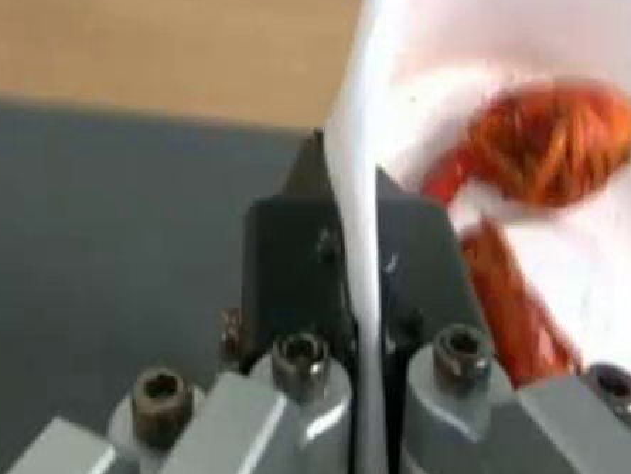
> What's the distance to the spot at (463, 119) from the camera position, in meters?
The depth is 0.223 m.
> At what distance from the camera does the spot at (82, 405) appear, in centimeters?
About 34.3 cm from the camera.
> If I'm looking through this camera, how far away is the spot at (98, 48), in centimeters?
The spot at (98, 48) sits about 44.7 cm away.
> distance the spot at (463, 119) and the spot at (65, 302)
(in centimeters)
Estimated: 23.4 cm.
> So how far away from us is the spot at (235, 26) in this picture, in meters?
Its depth is about 0.509 m.
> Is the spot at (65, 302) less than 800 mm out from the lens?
yes
